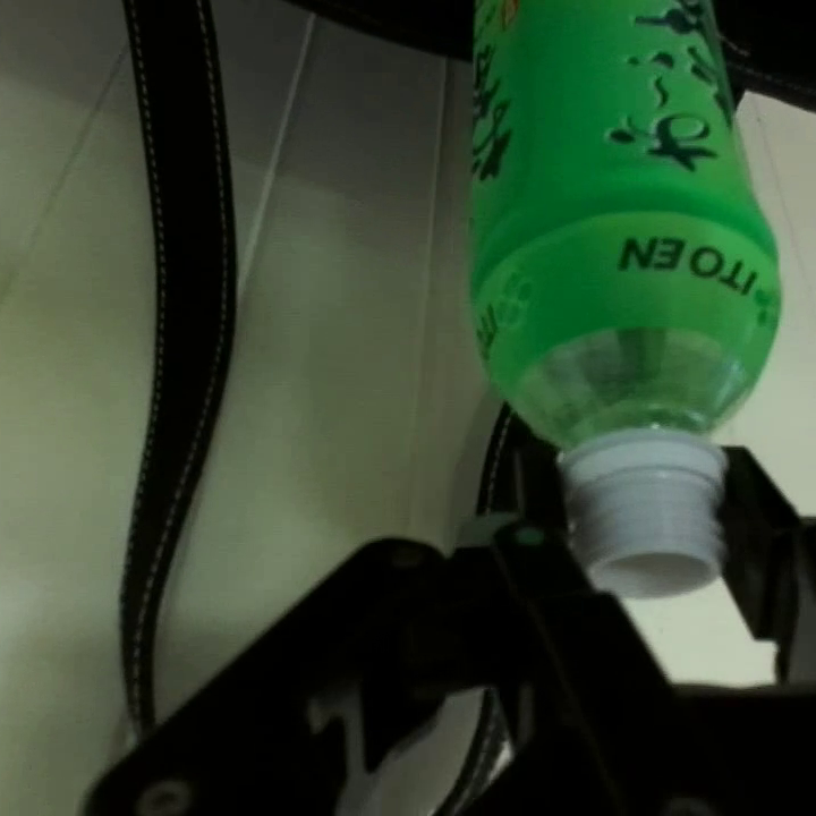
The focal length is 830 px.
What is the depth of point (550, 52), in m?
0.179
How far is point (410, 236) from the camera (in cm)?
41.8
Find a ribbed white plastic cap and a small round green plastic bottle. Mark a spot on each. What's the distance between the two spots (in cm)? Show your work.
Ribbed white plastic cap: pixel (640, 474), depth ≈ 14.7 cm
Small round green plastic bottle: pixel (626, 285), depth ≈ 15.3 cm
Gap in the image plane ≈ 3.5 cm
Depth gap = 15.3 − 14.7 = 0.6 cm
Total distance = √(gap in the image plane² + depth gap²) = √(3.5² + 0.6²) = 3.6 cm
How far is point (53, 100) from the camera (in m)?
0.382
